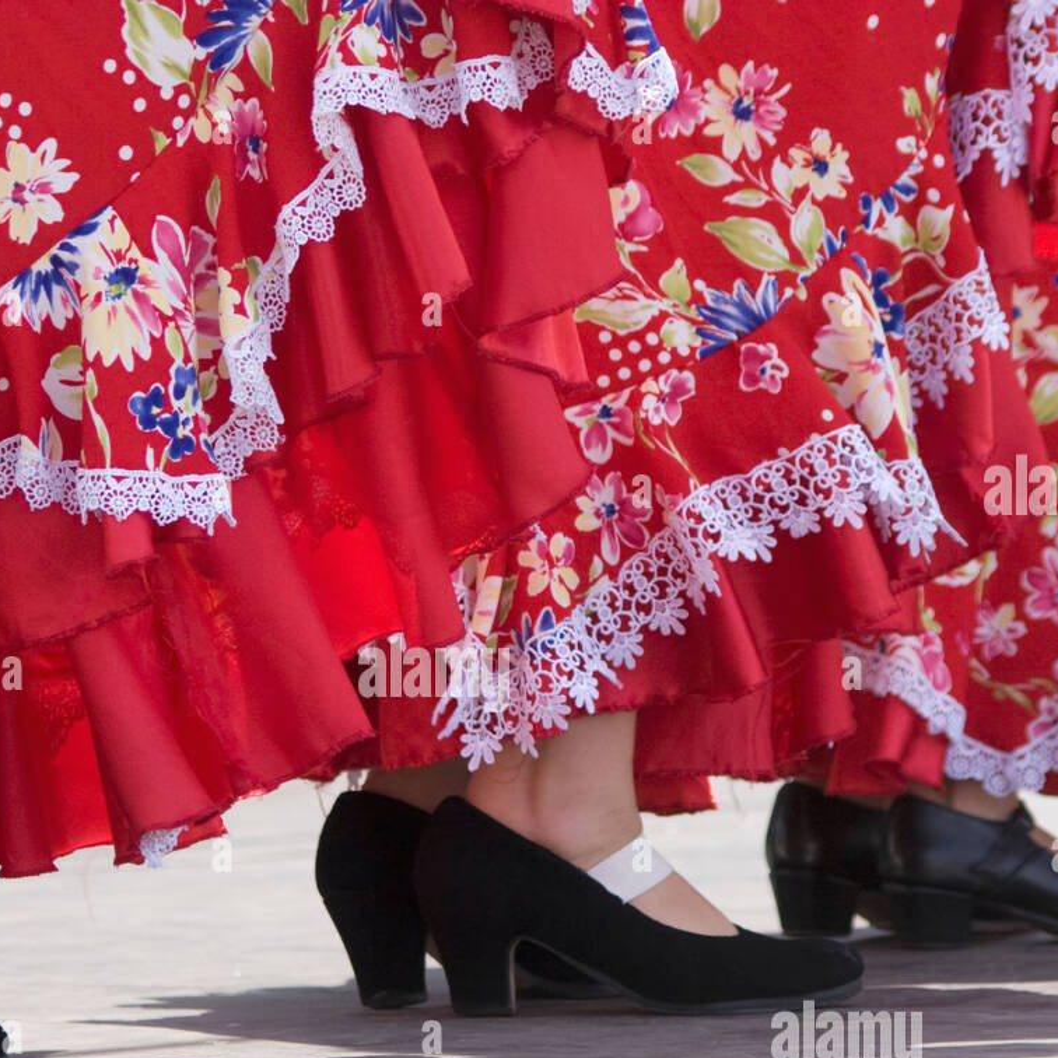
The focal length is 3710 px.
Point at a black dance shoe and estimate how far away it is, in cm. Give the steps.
Position in the image: (596, 928)
Edge pixels: (417, 880), (851, 994)
Span in pixels = √((851 − 417)² + (994 − 880)²) = 449 px
True span ≈ 23.5 cm
Depth = focal length × true span ÷ span in pixels = 3710 × 23.5 ÷ 449 = 194.2 cm
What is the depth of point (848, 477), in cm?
194.1
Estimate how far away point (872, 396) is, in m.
1.970
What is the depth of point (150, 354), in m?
1.756
